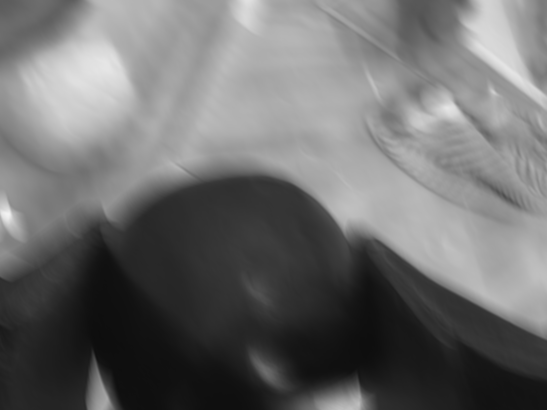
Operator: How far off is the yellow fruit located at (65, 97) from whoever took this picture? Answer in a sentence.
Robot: The distance between the camera and the yellow fruit located at (65, 97) comes out to 23.2 cm.
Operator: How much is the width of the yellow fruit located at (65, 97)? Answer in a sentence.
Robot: Measured across, the yellow fruit located at (65, 97) comes to 5.9 cm.
